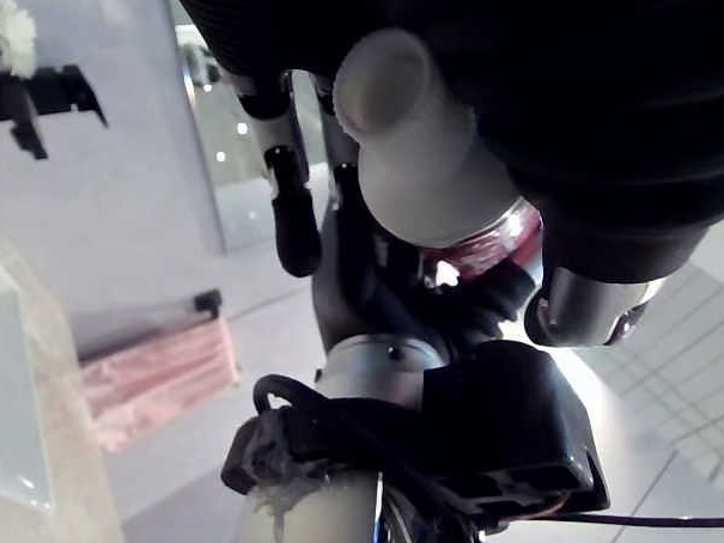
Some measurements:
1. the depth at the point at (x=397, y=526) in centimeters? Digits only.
9.1
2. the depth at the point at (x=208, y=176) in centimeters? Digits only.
60.5
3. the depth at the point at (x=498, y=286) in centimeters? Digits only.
17.9
